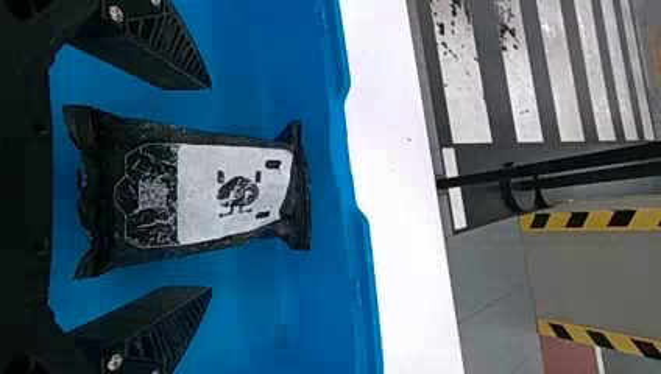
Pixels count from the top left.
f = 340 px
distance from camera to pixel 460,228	1.7 meters
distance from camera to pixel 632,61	4.4 meters
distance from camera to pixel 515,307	1.9 meters
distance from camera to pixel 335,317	0.2 meters
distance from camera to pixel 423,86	1.6 meters
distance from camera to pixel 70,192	0.2 meters
